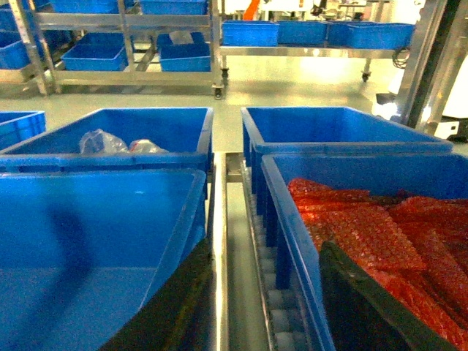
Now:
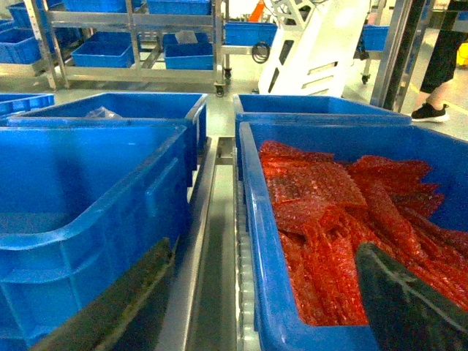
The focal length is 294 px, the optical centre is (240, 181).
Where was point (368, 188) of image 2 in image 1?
[419, 238]
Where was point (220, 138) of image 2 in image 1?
[227, 154]
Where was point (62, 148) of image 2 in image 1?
[57, 199]
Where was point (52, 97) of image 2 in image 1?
[42, 115]
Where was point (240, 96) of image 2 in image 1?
[250, 112]
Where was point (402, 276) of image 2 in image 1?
on the gripper
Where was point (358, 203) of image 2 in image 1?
[415, 265]
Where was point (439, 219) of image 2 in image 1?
out of view
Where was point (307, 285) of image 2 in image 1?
out of view
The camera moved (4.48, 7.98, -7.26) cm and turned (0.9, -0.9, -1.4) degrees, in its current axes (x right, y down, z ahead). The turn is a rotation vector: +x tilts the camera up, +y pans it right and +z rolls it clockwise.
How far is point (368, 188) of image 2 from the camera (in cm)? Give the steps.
Same point in image 1: (419, 238)
Lens distortion: small
Corrected for the turn = (419, 238) rotated by (-0.9, 0.9, 1.4) degrees = (424, 248)
Shift in y = 248 - 188 = 60 px
Pixels from centre = 248 - 181 = 67 px
Depth = (focal length · move down - pixels from centre · move ahead) / shift = (294 · 7.98 - 67 · (-7.26)) / 60 = (2346.12 - (-486.42)) / 60 = 2832.54 / 60 = 47.2 cm
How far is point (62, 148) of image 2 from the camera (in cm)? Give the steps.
Same point in image 1: (57, 199)
Lens distortion: small
Corrected for the turn = (57, 199) rotated by (-0.9, 0.9, 1.4) degrees = (63, 199)
Shift in y = 199 - 148 = 51 px
Pixels from centre = 199 - 181 = 18 px
Depth = (focal length · move down - pixels from centre · move ahead) / shift = (294 · 7.98 - 18 · (-7.26)) / 51 = (2346.12 - (-130.68)) / 51 = 2476.8 / 51 = 48.6 cm
